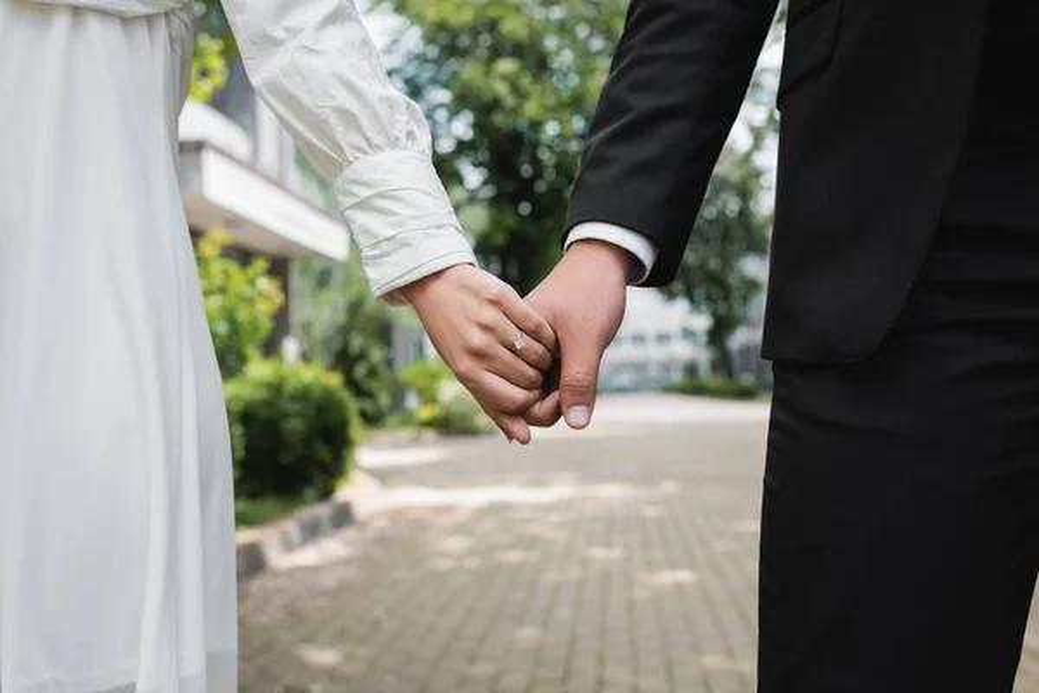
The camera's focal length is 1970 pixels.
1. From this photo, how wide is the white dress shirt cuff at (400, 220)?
Approx. 0.10 m.
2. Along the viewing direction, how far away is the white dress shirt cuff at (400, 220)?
Approx. 1.42 m.
